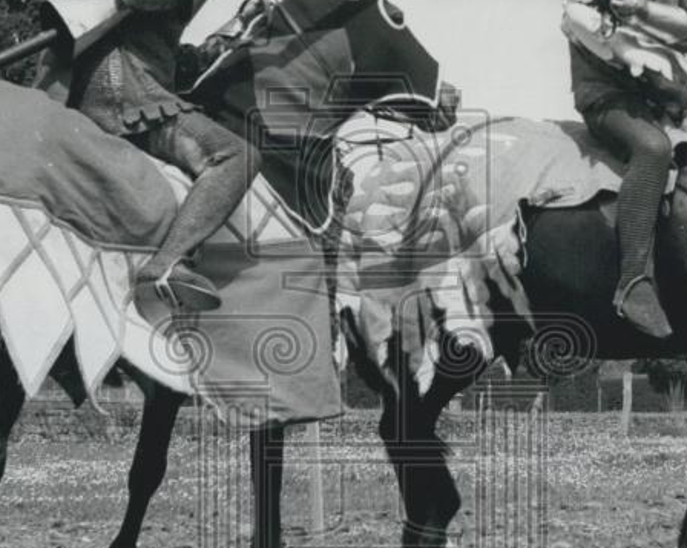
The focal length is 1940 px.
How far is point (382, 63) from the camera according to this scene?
8.21 m

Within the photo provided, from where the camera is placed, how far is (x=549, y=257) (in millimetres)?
8320

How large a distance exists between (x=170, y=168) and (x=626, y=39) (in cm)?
202

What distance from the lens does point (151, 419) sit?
26.0ft

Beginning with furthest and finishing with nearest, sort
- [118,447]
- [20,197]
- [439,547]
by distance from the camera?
1. [118,447]
2. [439,547]
3. [20,197]

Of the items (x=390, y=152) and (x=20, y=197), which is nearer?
(x=20, y=197)

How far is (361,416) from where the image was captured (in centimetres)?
1398

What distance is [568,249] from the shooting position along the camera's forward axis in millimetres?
8278

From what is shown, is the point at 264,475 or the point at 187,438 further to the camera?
the point at 187,438

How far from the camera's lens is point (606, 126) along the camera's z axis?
8.26 metres

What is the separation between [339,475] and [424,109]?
11.3 feet

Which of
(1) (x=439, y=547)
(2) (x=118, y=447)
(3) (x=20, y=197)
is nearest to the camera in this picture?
(3) (x=20, y=197)

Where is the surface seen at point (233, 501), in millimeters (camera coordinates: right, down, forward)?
(-599, 1239, 10650)

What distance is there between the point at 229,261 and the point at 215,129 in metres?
0.54

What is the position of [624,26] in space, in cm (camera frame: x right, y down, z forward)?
(120, -105, 819)

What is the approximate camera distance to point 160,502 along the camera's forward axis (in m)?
10.7

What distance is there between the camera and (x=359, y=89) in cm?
823

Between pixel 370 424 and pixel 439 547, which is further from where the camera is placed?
pixel 370 424

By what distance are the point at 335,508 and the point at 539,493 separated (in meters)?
1.13

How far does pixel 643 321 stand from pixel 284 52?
1.86 meters

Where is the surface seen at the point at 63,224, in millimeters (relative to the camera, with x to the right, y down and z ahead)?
(-1051, -185, 7287)

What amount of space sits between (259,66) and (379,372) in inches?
58.8

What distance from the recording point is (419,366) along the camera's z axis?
8463 mm
